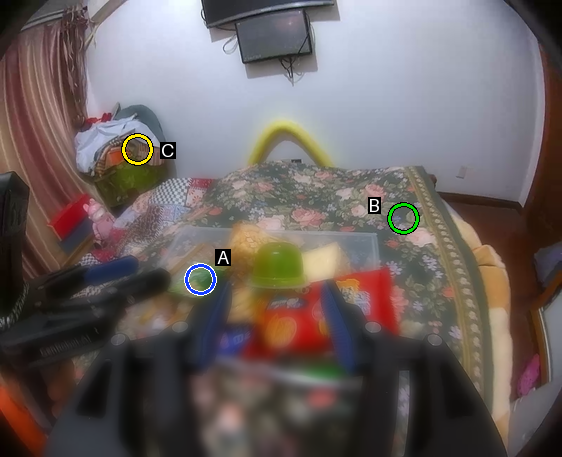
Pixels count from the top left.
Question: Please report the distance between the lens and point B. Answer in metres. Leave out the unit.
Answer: 0.352

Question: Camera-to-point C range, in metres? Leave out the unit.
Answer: 1.190

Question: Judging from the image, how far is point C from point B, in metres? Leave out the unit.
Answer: 1.545

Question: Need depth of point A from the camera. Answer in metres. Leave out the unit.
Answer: 0.190

